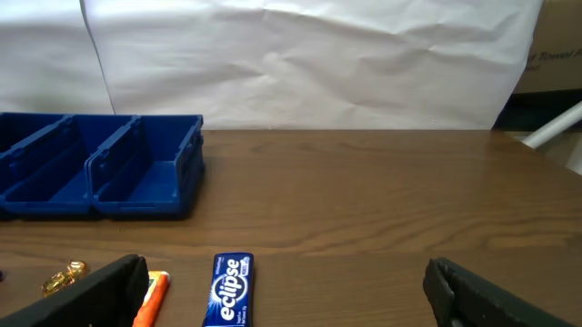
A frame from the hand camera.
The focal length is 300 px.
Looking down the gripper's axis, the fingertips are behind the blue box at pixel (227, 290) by 4.0 inches.
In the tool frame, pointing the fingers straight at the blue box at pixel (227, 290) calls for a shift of 2.2 inches to the left and 5.6 inches down.
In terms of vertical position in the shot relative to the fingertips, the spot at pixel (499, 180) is further up.
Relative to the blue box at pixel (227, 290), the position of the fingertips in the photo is higher.
